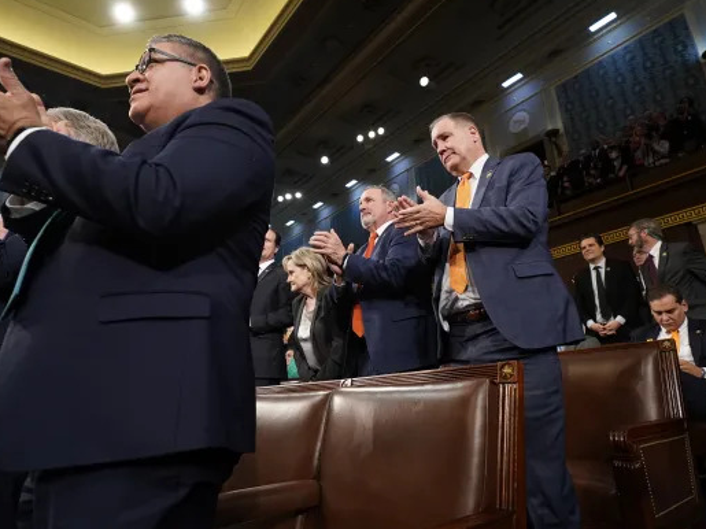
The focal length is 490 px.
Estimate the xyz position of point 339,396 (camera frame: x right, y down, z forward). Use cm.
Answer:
(-4, 35, 132)

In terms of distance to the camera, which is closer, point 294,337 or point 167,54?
point 167,54

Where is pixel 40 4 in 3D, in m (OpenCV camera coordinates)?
(-4.40, -3.66, 6.86)

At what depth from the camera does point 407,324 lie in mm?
2249

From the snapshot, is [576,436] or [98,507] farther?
[576,436]

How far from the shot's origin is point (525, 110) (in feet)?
28.0

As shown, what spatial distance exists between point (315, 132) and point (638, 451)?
359 inches

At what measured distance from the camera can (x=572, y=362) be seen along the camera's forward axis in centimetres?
221

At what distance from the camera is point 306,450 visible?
51.0 inches

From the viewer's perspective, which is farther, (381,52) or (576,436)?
(381,52)

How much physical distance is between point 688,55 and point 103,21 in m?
8.29

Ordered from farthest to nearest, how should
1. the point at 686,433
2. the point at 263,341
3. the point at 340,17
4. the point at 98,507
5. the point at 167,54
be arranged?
the point at 340,17 → the point at 263,341 → the point at 686,433 → the point at 167,54 → the point at 98,507

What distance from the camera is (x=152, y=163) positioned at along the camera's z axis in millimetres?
745

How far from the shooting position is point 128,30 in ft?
24.1

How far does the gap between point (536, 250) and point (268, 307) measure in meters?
2.02

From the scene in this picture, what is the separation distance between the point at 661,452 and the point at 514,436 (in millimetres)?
1145

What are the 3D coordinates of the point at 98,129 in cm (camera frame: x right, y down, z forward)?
(-66, -35, 126)

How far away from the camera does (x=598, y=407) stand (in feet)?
6.67

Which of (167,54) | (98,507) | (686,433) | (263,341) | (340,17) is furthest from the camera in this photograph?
(340,17)

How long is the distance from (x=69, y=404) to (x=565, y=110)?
28.5ft

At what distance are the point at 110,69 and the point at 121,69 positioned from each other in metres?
0.16

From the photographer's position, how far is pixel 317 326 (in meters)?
2.93

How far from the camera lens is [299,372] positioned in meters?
3.32
